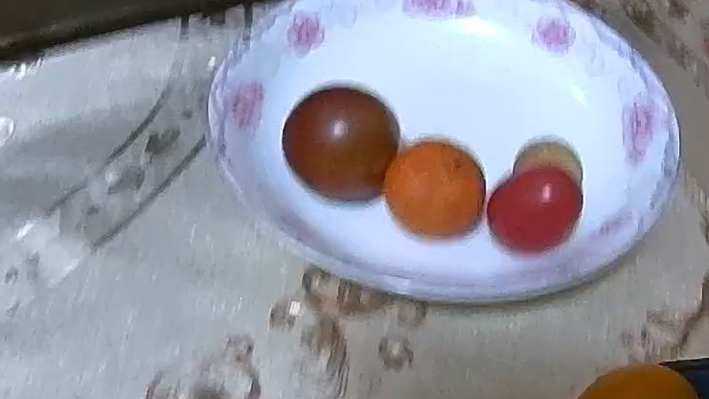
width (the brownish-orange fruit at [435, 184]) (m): 0.03
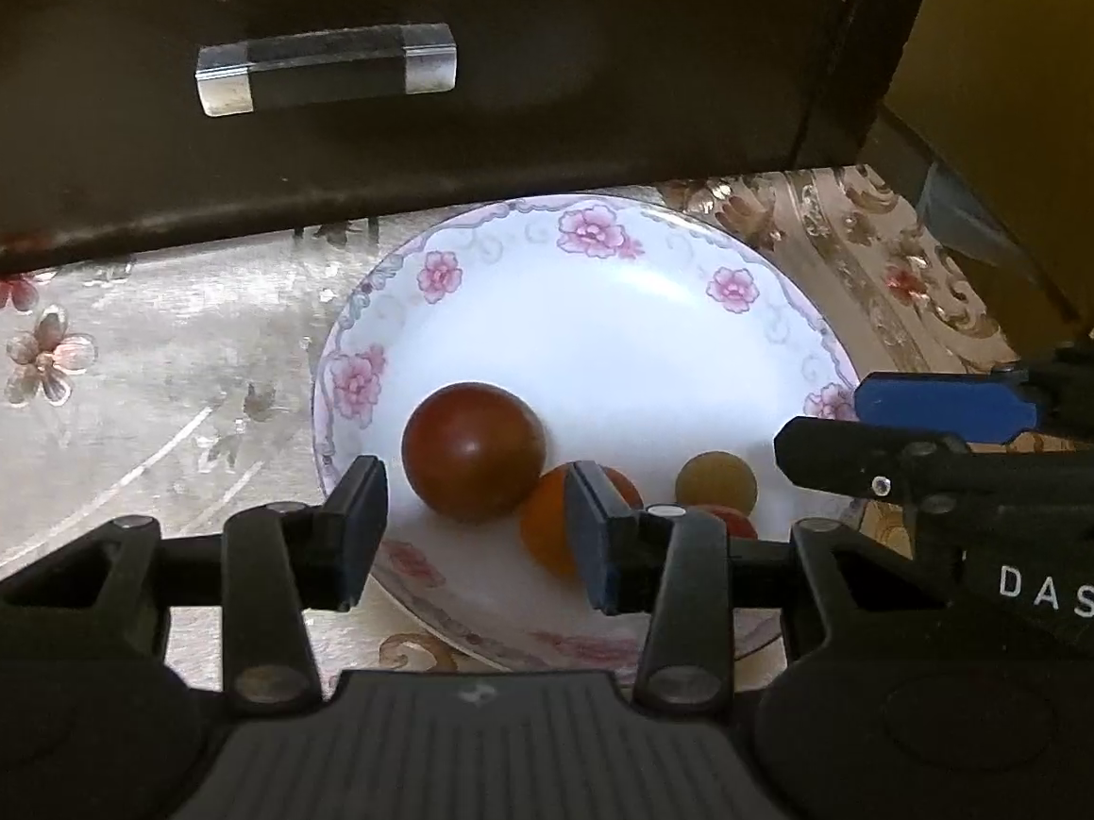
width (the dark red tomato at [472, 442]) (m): 0.04
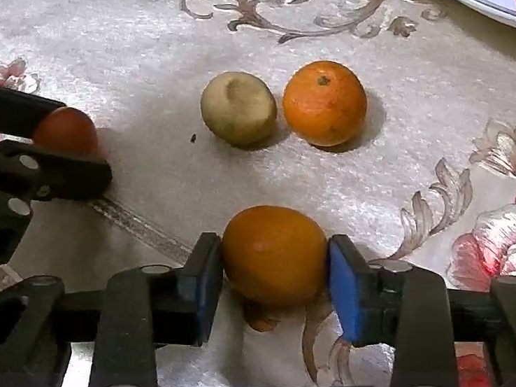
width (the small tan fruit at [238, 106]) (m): 0.03
